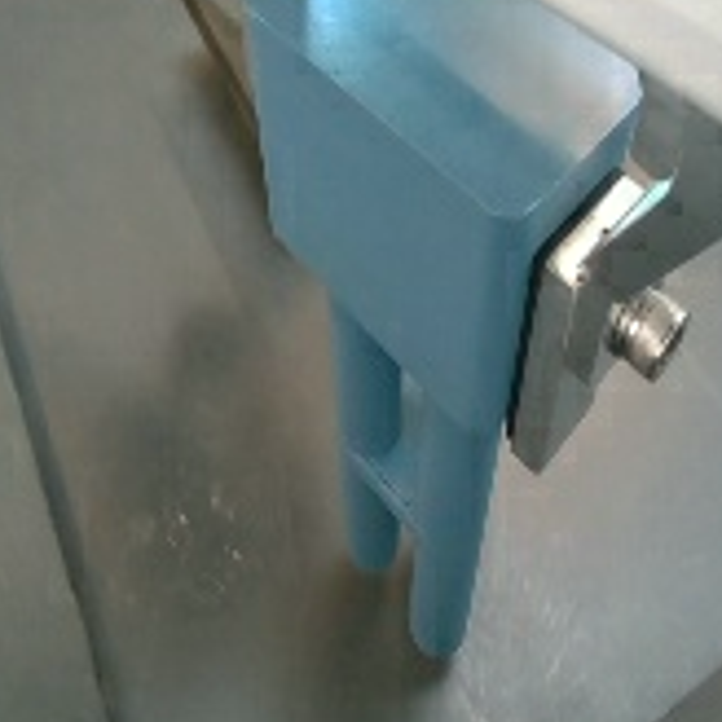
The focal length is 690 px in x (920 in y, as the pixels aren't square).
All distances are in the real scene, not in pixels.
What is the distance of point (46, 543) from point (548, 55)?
0.201 metres

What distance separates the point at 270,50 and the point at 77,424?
7.34 inches

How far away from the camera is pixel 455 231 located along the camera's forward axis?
111mm

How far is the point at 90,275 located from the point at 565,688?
234 millimetres

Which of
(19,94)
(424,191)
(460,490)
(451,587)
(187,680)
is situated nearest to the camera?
(424,191)

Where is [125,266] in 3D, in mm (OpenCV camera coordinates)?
(-104, -31, 311)

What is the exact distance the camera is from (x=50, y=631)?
0.711ft

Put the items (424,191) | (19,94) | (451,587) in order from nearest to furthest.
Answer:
(424,191)
(451,587)
(19,94)

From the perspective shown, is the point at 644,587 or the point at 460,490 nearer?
the point at 460,490

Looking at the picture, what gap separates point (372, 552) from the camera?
22.7cm

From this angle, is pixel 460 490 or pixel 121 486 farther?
pixel 121 486

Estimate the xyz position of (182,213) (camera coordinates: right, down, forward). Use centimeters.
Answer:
(-8.2, -5.1, 32.5)

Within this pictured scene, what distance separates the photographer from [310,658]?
9.10 inches

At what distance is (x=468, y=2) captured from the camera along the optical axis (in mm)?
123

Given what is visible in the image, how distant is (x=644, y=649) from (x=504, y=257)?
0.556ft

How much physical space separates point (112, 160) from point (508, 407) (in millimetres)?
268

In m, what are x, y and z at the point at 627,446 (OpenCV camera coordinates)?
(0.106, 0.026, 0.268)

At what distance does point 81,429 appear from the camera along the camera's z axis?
0.273 meters

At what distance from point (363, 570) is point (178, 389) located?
97 millimetres

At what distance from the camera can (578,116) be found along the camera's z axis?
0.362 ft

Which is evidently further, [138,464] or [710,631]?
[138,464]

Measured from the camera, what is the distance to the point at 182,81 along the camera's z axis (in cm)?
36.8

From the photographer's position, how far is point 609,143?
0.111 metres
